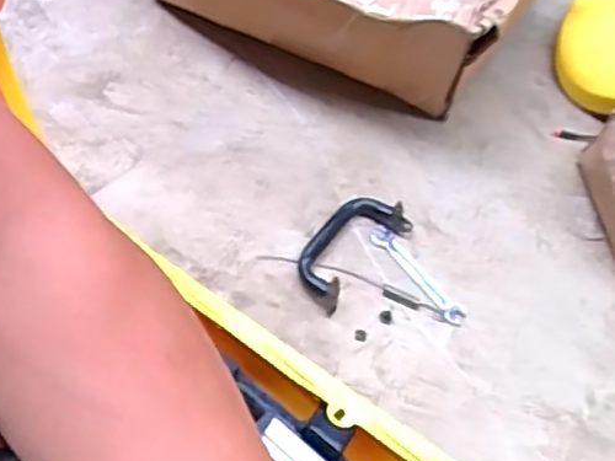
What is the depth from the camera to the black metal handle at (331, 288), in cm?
78.6
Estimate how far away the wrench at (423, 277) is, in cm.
77.8
